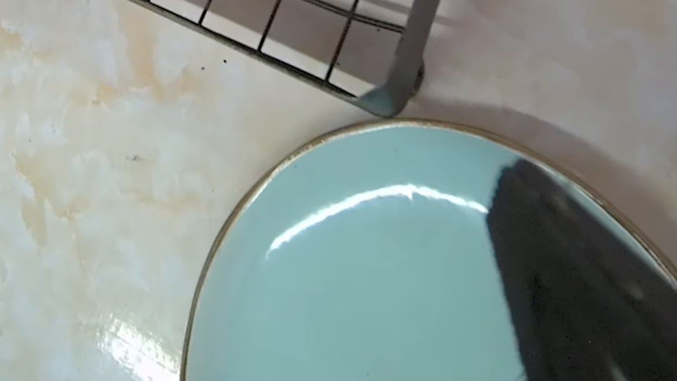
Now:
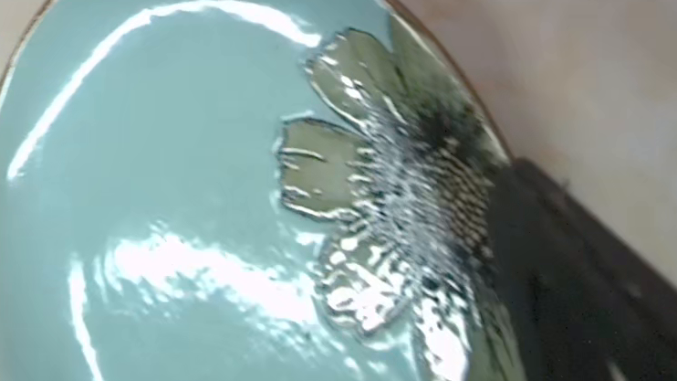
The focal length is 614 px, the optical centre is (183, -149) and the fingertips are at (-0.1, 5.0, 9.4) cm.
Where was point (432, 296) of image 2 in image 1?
out of view
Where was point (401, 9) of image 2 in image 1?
out of view
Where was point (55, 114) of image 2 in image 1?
[293, 238]
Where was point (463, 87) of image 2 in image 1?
out of view
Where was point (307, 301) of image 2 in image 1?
out of view
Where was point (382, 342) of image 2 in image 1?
out of view
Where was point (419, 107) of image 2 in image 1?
out of view
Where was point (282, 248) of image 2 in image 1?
out of view
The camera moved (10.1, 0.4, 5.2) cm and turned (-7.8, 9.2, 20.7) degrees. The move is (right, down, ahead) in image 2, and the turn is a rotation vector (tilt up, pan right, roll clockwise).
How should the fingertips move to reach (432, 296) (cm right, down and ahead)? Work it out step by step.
Same point in image 1: out of view, so can't triangulate
Depth by eye ≈ 17.7 cm
Right of the camera ≈ 7.2 cm
Down from the camera ≈ 12.0 cm
From the fingertips = (right, down, depth) − fingertips = (7.2, 12.0, 17.7) − (-0.1, 5.0, 9.4) = (7.3, 7.0, 8.3) cm
Would closing now pinch that exact spot? no
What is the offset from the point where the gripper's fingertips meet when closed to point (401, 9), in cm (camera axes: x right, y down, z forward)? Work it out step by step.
Same point in image 1: out of view, so can't triangulate
Depth by eye ≈ 18.2 cm
Right of the camera ≈ 6.5 cm
Down from the camera ≈ 4.4 cm
From the fingertips = (right, down, depth) − fingertips = (6.5, 4.4, 18.2) − (-0.1, 5.0, 9.4) = (6.6, -0.6, 8.8) cm
Would closing now pinch that exact spot? no
